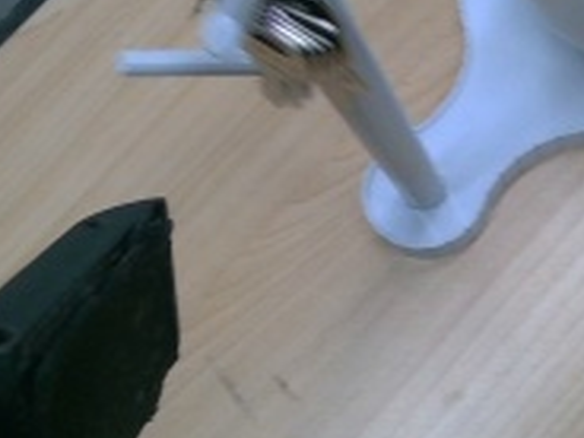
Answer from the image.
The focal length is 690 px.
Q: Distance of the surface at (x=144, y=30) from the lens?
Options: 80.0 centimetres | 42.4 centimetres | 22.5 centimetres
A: 42.4 centimetres
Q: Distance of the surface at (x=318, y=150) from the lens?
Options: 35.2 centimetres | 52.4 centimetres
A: 35.2 centimetres
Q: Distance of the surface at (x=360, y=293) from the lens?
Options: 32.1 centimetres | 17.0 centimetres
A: 32.1 centimetres
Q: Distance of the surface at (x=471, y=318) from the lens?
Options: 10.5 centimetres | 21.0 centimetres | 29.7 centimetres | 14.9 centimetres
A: 29.7 centimetres
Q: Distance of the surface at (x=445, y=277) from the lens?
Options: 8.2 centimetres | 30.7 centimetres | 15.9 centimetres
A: 30.7 centimetres
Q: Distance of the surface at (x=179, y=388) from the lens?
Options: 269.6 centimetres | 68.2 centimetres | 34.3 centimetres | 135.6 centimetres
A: 34.3 centimetres
